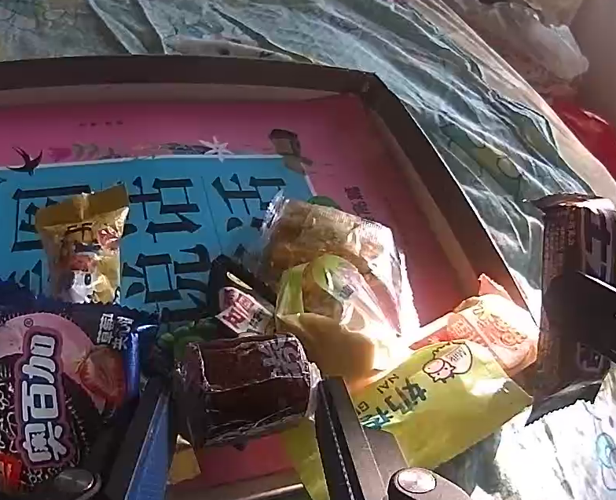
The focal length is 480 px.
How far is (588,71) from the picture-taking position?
1.439m

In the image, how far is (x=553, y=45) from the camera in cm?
116.9

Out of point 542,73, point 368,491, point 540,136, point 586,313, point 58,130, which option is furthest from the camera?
point 542,73

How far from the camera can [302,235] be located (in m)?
0.201

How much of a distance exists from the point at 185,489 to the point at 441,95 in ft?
1.259

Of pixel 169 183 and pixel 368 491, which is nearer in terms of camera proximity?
pixel 368 491

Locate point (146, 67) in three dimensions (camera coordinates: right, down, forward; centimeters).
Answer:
(-9.0, -10.5, 25.2)

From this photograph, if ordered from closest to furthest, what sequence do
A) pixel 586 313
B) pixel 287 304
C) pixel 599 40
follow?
pixel 586 313
pixel 287 304
pixel 599 40

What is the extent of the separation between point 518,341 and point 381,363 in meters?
0.070

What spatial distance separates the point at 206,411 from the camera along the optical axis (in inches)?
4.16

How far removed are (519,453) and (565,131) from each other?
40.8 centimetres

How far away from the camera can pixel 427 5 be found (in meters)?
0.612

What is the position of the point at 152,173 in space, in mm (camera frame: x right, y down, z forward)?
(-76, -38, 231)

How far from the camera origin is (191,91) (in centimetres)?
27.3

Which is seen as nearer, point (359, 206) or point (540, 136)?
point (359, 206)

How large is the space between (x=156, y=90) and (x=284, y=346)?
20.2cm

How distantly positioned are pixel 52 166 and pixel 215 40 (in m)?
0.182

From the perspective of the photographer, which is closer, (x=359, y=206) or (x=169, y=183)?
(x=169, y=183)

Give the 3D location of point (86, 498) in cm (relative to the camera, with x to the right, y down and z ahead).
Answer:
(-3.7, 4.3, 6.9)

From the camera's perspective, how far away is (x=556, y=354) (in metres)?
0.140

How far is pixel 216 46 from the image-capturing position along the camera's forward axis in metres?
0.328

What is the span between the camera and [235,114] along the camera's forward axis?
28.1 cm

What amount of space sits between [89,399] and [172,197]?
0.132 metres
